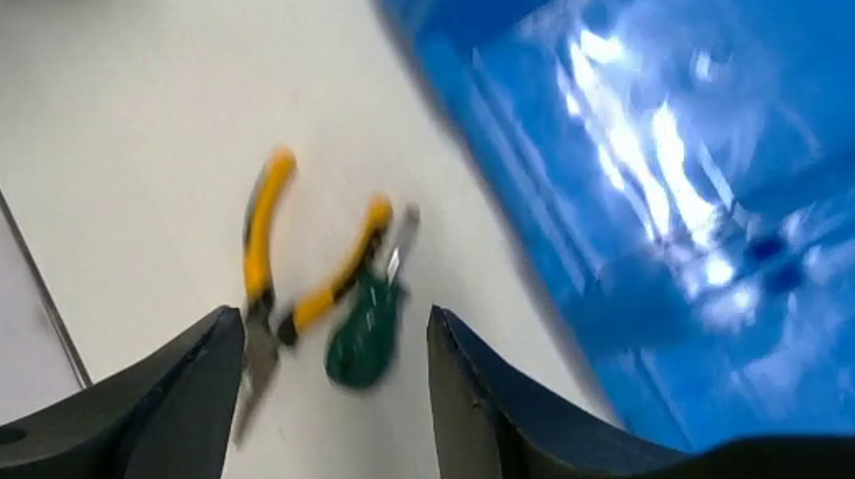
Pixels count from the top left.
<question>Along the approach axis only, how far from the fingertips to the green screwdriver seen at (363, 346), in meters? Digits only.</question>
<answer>0.082</answer>
